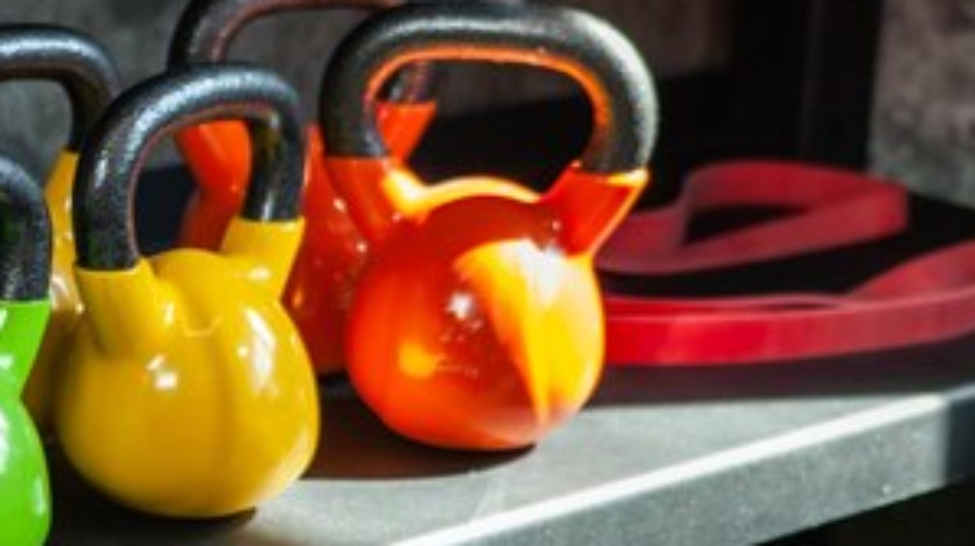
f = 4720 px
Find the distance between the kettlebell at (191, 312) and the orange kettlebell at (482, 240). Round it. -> About 0.2 m apart.
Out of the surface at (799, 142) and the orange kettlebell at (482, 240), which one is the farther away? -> The surface at (799, 142), by depth.
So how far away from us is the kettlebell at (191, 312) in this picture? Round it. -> 2.2 m, roughly.
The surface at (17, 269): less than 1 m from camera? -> No.
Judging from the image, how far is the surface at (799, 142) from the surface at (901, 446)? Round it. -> The distance is about 0.6 m.
